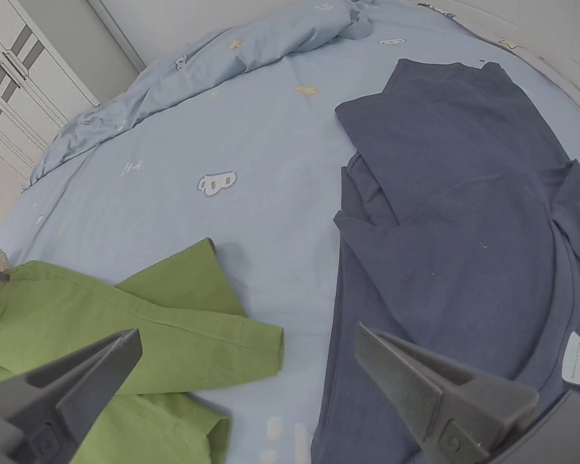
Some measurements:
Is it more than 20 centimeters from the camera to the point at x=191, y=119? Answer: yep
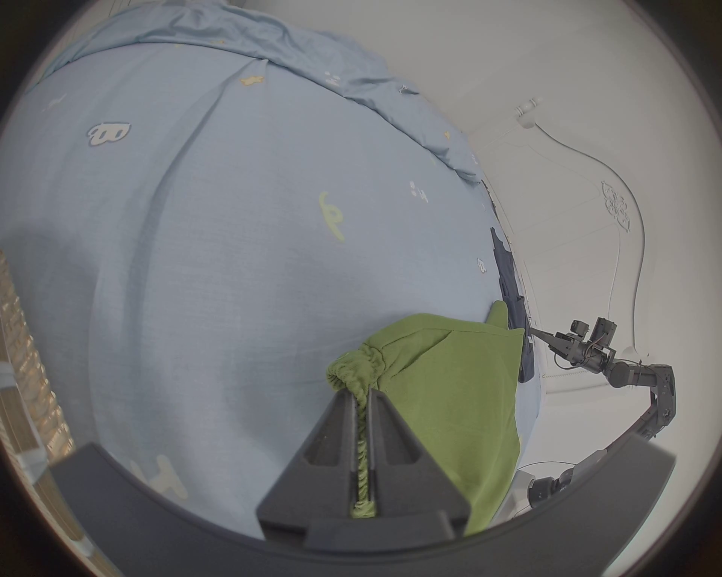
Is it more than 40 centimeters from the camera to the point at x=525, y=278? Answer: yep
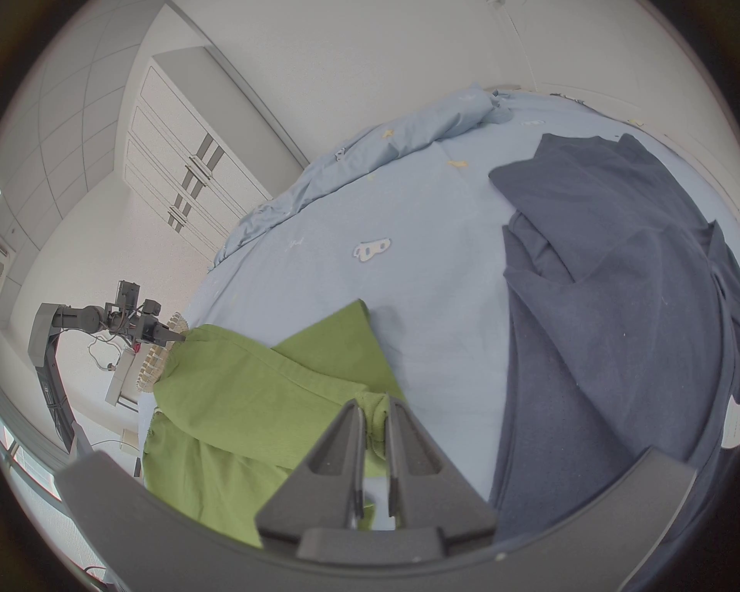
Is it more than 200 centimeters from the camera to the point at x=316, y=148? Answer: nope
